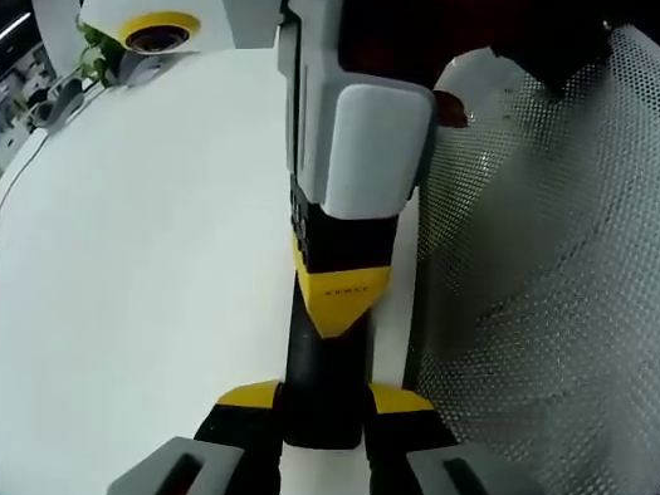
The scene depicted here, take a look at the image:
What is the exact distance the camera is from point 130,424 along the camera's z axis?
10.1 centimetres

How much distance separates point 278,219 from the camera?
0.557 ft

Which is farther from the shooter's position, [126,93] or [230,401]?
[126,93]

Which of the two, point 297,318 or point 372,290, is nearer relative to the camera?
point 372,290

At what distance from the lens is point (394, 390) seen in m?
0.10

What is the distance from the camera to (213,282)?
0.488 feet

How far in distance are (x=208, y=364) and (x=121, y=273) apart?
10.1 centimetres

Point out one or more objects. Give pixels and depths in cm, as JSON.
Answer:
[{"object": "black remote", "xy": [319, 356], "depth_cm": 11.7}, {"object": "white table", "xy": [137, 280], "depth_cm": 14.8}]

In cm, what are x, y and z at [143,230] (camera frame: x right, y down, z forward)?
(-14.2, -1.3, 16.8)

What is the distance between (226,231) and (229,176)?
0.05 metres

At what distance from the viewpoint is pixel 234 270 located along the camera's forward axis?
0.15m

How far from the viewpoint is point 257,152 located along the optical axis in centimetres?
20.2

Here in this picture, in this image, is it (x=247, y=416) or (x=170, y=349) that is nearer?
(x=247, y=416)

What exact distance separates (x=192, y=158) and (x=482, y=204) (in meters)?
0.23

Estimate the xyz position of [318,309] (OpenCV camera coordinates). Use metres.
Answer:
(-0.004, 0.021, 0.087)

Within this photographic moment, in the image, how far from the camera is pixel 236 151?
0.670 ft

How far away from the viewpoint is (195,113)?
24.2 cm

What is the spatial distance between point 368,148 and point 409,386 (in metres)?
0.12
